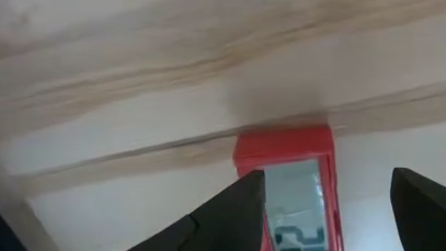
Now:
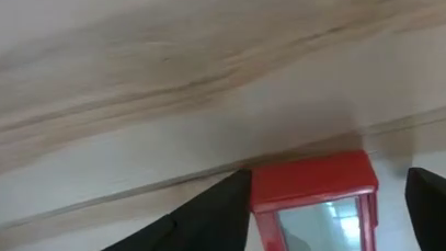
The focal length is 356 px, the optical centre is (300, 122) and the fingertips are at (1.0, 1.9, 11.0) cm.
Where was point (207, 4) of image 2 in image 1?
[213, 2]
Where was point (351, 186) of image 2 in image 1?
[315, 151]
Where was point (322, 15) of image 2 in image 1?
[299, 15]
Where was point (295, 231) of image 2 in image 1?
[268, 183]
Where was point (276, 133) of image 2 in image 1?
[260, 107]
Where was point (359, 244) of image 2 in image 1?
[323, 203]
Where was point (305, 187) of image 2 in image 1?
[279, 150]
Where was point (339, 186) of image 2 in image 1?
[306, 151]
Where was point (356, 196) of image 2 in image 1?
[319, 158]
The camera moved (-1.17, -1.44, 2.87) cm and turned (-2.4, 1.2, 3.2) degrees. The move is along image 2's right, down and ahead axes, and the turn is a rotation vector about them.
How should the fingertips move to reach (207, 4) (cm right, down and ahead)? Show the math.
In image 1: (213, 2)
Lens distortion: small
With the camera's turn undone = (213, 2) rotated by (2.4, -1.2, -3.2) degrees = (197, -10)
Shift in y = -10 - 4 = -14 px
Pixels from centre = -10 - 122 = -132 px
Depth = (focal length * move down - pixels from centre * move ahead) / shift = (356 * (-1.44) - (-132) * 2.87) / (-14) = (-512.64 - (-378.84)) / (-14) = -133.8 / (-14) = 9.6 cm
Right of the camera = (x - centre x) * depth / focal length = (207 - 300) * 9.6 / 356 = -2.5 cm
Down from the camera = (y - centre y) * depth / focal length = (4 - 122) * 9.6 / 356 = -3.2 cm
From the fingertips = (right, down, depth) - fingertips = (-2.5, -3.2, 9.6) - (1.0, 1.9, 11.0) = (-3.5, -5.1, -1.4) cm
Between the fingers? no
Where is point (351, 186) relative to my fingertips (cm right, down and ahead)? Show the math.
In image 1: (315, 151)
Lens distortion: small
With the camera's turn undone = (315, 151) rotated by (2.4, -1.2, -3.2) degrees = (309, 135)
Shift in y = 135 - 186 = -51 px
Pixels from centre = 135 - 122 = 13 px
Depth = (focal length * move down - pixels from centre * move ahead) / shift = (356 * (-1.44) - 13 * 2.87) / (-51) = (-512.64 - 37.31) / (-51) = -549.95 / (-51) = 10.8 cm
Right of the camera = (x - centre x) * depth / focal length = (351 - 300) * 10.8 / 356 = 1.5 cm
Down from the camera = (y - centre y) * depth / focal length = (186 - 122) * 10.8 / 356 = 1.9 cm
From the fingertips = (right, down, depth) - fingertips = (1.5, 1.9, 10.8) - (1.0, 1.9, 11.0) = (0.5, 0.0, -0.2) cm
Between the fingers? yes
